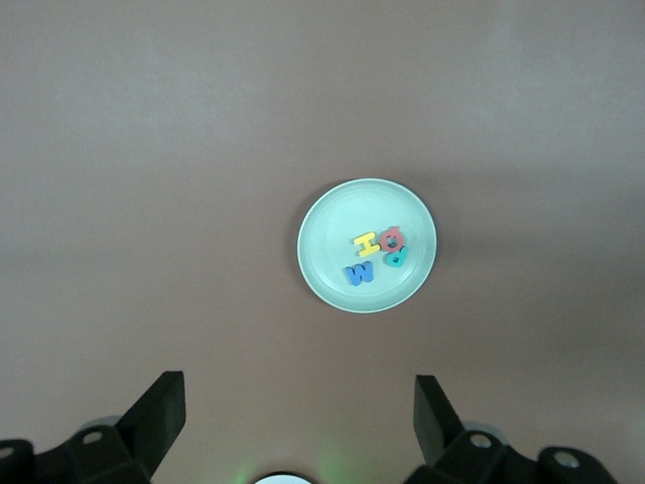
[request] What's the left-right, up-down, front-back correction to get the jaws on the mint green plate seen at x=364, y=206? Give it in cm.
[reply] 6.5 cm right, 8.5 cm up, 40.8 cm forward
